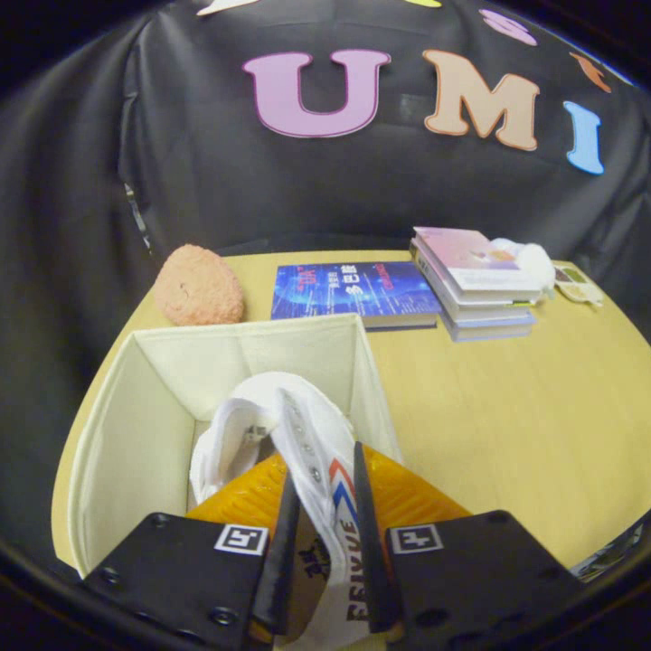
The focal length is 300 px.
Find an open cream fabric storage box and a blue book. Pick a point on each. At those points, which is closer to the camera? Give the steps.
Open cream fabric storage box: pixel (129, 434), depth ≈ 18.1 cm
Blue book: pixel (352, 292), depth ≈ 46.8 cm
Compare the depths: 18.1 < 46.8
Closer to the camera: open cream fabric storage box
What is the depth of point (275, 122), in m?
0.48
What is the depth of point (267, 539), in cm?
6.2
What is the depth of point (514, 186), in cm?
59.2
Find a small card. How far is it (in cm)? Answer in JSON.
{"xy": [578, 287], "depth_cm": 54.7}
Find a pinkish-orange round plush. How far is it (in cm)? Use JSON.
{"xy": [199, 287], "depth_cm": 40.3}
